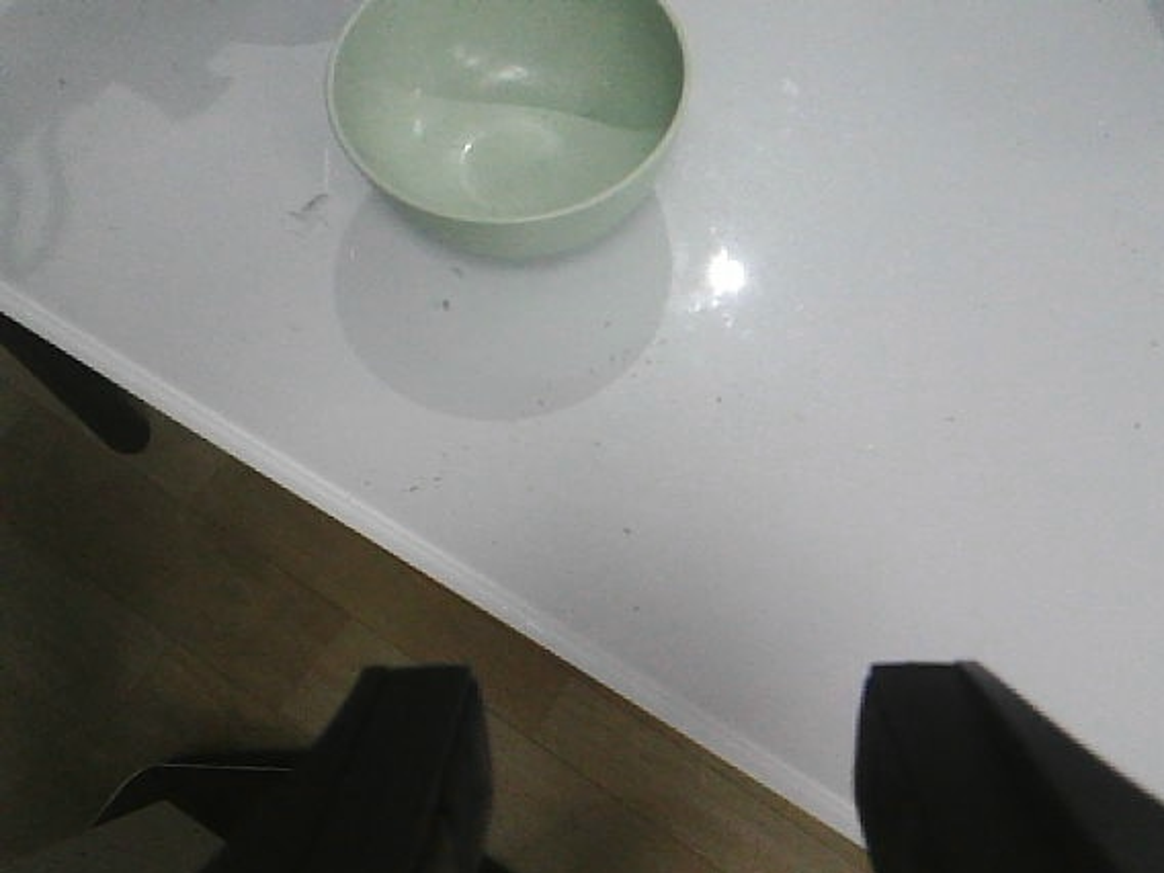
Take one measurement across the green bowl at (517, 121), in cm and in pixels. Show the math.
True size ≈ 12.6 cm
Opposite edges: (335, 129), (673, 129)
Size in pixels = 673 − 335 = 338 px
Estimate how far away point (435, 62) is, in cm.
41.7
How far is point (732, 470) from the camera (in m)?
0.379
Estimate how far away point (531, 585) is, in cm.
36.1
